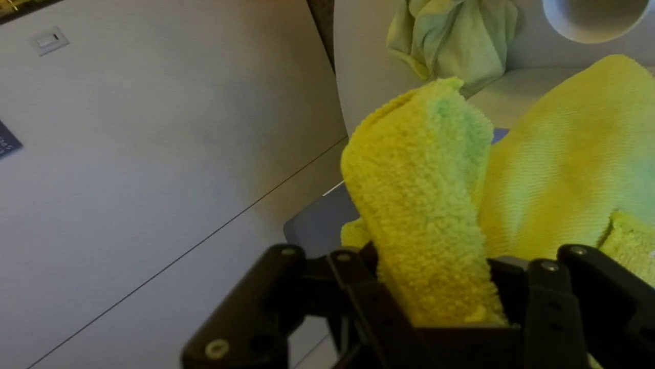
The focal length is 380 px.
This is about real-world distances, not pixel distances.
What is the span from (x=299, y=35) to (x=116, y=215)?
4.125 feet

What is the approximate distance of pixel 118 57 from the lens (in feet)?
4.87

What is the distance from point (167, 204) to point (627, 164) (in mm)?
1792

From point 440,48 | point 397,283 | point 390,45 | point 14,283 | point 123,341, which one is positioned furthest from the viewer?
point 123,341

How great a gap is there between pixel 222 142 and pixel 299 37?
704 millimetres

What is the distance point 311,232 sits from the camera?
133.7cm

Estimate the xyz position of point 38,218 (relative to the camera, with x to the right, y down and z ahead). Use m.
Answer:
(-1.111, 0.120, 1.437)

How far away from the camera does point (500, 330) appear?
92mm

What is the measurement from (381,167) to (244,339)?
0.249ft

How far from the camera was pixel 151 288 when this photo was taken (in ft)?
5.81

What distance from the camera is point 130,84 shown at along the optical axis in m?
1.53

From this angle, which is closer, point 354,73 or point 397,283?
point 397,283

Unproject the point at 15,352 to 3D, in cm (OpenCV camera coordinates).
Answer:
(-123.5, 65.3, 148.1)

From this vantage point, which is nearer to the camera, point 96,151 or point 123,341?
point 96,151

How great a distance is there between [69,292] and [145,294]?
30.2cm

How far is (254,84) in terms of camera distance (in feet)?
6.18

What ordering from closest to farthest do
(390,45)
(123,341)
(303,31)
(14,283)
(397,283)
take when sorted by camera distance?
1. (397,283)
2. (390,45)
3. (14,283)
4. (123,341)
5. (303,31)

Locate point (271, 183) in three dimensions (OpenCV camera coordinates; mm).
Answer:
(-315, -16, 2069)

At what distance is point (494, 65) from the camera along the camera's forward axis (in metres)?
0.49

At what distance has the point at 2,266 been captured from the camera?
140.3 cm

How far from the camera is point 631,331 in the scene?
9.5 cm

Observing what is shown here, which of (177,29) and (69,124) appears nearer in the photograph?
(69,124)

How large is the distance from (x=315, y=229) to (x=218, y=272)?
2.869 ft
